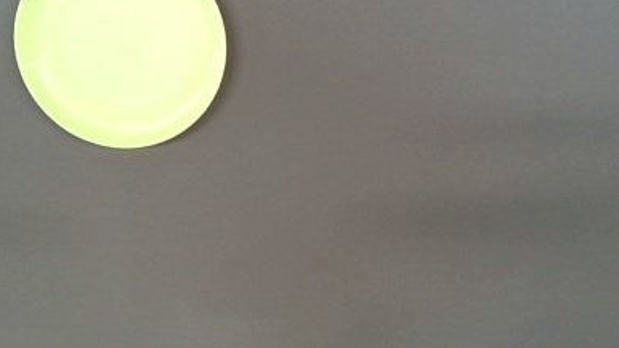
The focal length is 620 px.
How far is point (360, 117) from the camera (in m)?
0.584
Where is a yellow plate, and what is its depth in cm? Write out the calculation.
Position in the image: (119, 26)
Edges: (15, 42), (225, 42)
Size in pixels = 225 - 15 = 210 px
Physical size ~ 18.4 cm
Depth = focal length * physical size / size in pixels = 620 * 18.4 / 210 = 54.3 cm
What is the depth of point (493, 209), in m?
0.611
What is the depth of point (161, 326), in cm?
63.7
